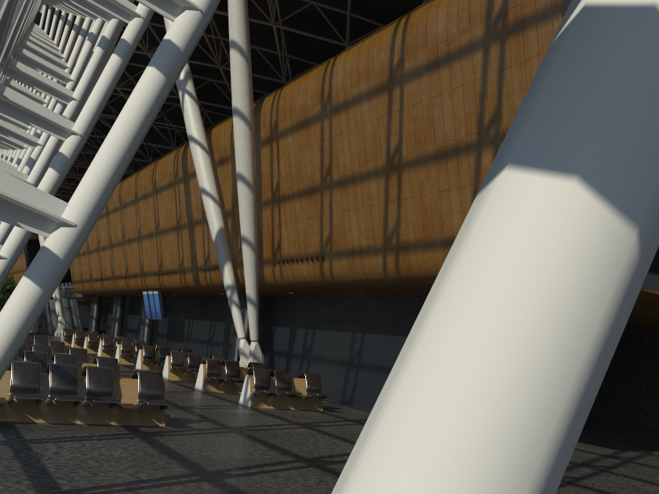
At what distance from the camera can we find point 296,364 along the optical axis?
21.5 m

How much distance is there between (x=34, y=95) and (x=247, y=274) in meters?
7.21

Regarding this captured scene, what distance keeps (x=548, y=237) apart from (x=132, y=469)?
7.76m

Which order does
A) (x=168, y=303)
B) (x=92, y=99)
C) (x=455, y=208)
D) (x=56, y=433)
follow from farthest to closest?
(x=168, y=303), (x=455, y=208), (x=56, y=433), (x=92, y=99)

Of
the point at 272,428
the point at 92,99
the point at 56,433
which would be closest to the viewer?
the point at 92,99

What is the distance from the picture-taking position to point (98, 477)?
688 centimetres

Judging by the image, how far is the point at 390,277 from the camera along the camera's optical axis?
1502 cm

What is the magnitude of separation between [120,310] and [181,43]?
37.9 m

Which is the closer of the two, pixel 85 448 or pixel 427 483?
pixel 427 483

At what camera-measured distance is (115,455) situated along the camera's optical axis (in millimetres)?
8072

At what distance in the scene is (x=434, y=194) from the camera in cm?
1344

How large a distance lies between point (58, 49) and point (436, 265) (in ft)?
38.7

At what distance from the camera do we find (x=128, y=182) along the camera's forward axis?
1242 inches

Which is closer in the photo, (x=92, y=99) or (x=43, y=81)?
(x=92, y=99)

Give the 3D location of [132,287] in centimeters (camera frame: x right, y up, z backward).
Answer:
(-944, -192, -3290)

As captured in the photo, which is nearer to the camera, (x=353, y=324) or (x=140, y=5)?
(x=140, y=5)

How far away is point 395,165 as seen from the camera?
47.2 ft

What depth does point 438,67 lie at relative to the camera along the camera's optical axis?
13.1 m

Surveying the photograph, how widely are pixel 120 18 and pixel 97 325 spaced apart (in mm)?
41222

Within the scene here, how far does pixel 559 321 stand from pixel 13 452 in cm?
847

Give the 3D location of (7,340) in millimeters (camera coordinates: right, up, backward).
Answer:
(-1286, -371, -2707)

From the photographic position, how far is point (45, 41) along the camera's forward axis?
60.7ft

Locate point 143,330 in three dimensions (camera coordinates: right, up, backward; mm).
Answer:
(-9198, -4115, -33844)
